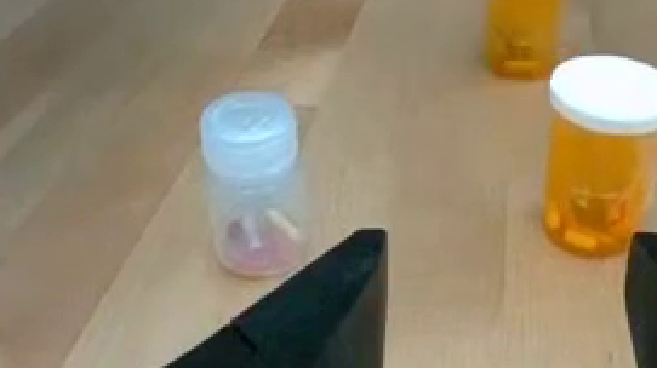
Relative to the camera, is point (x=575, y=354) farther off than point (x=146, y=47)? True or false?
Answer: false
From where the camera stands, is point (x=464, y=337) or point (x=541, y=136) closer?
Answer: Pretty sure it's point (x=464, y=337).
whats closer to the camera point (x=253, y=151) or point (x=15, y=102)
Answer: Point (x=253, y=151) sits closer.
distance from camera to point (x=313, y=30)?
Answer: Its depth is about 464 mm.
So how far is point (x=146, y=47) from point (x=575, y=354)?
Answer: It's about 297 mm.
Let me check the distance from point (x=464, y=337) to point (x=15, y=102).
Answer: ~259 mm
